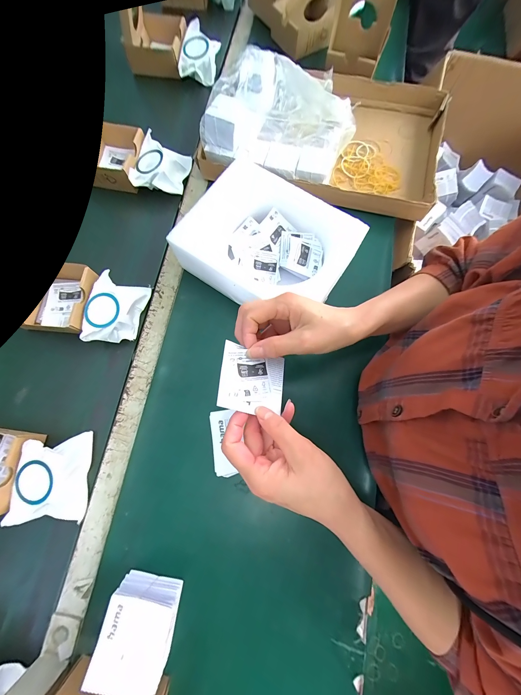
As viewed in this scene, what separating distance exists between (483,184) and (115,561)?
110.8 centimetres

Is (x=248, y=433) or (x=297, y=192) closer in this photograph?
(x=248, y=433)

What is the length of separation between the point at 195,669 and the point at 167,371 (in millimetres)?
361

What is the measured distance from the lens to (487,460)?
179 millimetres

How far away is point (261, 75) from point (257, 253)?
330 millimetres

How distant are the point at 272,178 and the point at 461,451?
1.348ft

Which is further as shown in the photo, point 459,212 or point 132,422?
point 459,212

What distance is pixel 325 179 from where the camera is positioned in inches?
16.83

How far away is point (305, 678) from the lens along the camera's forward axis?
0.997 feet

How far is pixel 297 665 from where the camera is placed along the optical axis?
307 mm

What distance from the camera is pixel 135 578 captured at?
1.056ft

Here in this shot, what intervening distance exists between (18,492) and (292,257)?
1.604 feet

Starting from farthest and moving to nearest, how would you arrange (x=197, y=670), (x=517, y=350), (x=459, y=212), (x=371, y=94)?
1. (x=459, y=212)
2. (x=371, y=94)
3. (x=197, y=670)
4. (x=517, y=350)

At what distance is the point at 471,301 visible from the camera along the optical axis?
0.266 metres

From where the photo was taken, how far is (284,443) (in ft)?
0.767

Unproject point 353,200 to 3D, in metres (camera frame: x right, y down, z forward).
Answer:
(0.159, -0.250, 0.435)

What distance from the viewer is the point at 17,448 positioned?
0.335 metres

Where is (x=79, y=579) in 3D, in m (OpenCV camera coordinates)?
(-0.235, 0.302, 0.332)

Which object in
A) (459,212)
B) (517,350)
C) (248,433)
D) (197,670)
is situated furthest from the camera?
(459,212)

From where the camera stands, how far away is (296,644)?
0.312m

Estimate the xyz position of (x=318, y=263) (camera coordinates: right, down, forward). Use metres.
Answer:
(0.090, -0.131, 0.396)

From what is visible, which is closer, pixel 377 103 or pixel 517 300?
pixel 517 300

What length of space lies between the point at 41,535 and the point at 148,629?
189 mm
